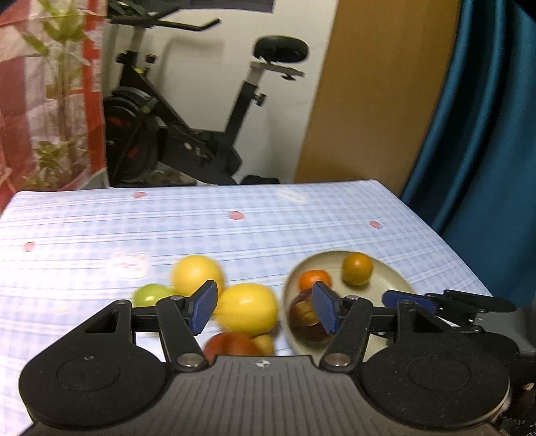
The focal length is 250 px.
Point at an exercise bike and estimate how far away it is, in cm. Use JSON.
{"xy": [147, 135], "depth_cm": 101.7}
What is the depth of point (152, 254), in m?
0.308
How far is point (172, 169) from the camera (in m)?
1.237
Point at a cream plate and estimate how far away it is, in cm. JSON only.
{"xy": [384, 279], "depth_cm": 31.9}
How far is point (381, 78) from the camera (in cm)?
48.4
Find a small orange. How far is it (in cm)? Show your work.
Location: (356, 264)
Edges: (357, 252), (357, 285)
Size in the image = 285 − 252 = 33 px
Real size ≈ 4.2 cm
Distance from the camera = focal length × real size ÷ size in the image = 250 × 4.2 ÷ 33 = 31.8 cm
